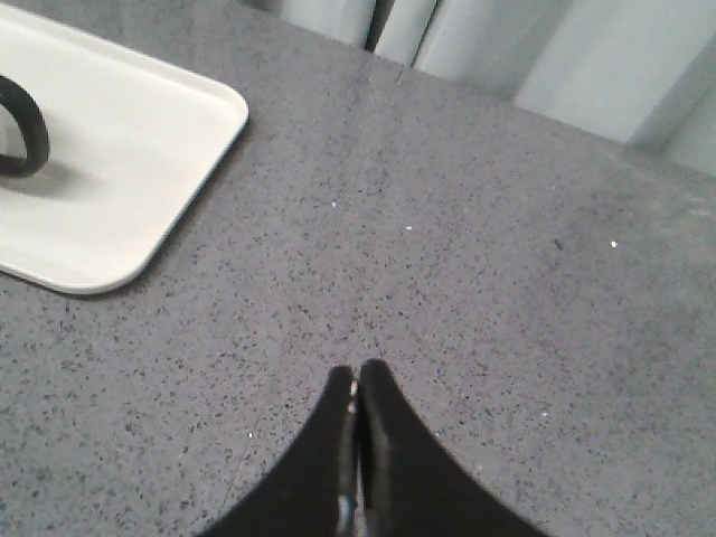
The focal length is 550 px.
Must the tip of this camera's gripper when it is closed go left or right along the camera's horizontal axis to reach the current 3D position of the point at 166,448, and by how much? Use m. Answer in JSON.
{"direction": "left", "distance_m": 0.093}

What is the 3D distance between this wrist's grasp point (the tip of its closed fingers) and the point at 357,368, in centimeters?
19.9

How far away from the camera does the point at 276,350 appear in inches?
12.35

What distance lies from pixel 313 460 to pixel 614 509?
0.942ft

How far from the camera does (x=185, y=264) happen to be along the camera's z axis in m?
0.337

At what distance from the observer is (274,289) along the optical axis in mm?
342

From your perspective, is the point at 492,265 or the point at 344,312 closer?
the point at 344,312

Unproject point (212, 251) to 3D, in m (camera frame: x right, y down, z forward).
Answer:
(-0.090, -0.003, 0.350)

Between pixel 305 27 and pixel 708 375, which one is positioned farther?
pixel 305 27

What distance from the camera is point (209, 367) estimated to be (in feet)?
0.974

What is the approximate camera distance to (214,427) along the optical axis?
0.276 meters

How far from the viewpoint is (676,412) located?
355 millimetres

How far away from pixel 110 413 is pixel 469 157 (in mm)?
352

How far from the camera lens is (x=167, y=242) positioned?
345 millimetres

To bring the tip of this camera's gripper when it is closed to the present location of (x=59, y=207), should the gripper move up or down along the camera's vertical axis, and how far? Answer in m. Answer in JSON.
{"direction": "up", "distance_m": 0.061}

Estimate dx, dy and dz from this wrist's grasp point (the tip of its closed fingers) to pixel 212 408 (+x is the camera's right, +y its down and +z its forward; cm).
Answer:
(-7.6, 4.6, 16.6)

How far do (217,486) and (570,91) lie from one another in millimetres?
507

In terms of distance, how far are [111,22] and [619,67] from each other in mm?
473

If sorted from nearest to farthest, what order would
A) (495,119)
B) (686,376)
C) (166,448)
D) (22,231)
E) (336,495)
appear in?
(336,495), (166,448), (22,231), (686,376), (495,119)

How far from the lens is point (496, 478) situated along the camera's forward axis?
11.61 inches

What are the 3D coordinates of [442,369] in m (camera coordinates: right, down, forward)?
(0.053, 0.069, 0.333)

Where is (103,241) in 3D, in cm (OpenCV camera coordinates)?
(-15.1, -0.9, 33.3)

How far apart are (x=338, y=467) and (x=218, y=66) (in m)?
0.471

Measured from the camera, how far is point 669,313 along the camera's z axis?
416 mm

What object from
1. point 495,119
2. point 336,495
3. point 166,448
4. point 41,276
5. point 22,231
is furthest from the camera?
point 495,119

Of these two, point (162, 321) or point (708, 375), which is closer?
point (162, 321)

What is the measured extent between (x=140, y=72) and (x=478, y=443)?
0.378m
